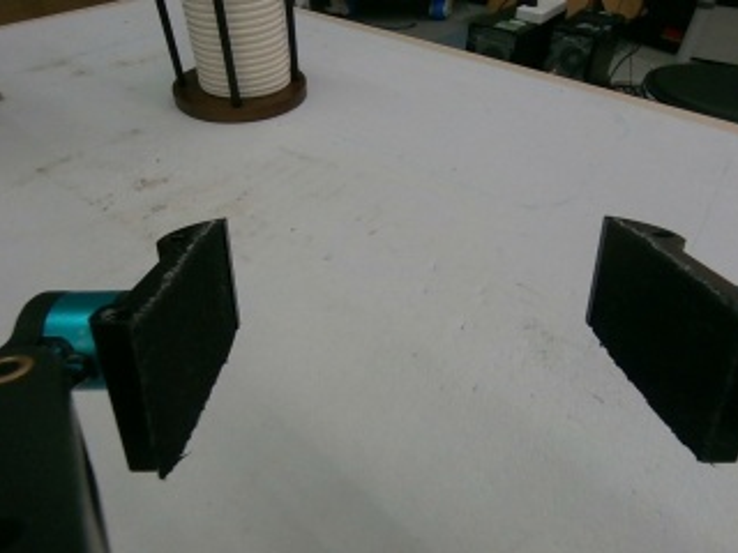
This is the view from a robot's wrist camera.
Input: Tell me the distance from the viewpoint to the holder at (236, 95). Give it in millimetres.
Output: ~368 millimetres
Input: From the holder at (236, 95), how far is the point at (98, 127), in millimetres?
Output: ~104 millimetres
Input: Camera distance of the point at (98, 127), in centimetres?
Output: ~36.7 centimetres
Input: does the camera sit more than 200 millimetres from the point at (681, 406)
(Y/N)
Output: N
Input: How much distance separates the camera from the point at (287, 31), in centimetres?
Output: ~38.9 centimetres
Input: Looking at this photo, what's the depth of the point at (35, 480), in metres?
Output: ~0.051 metres
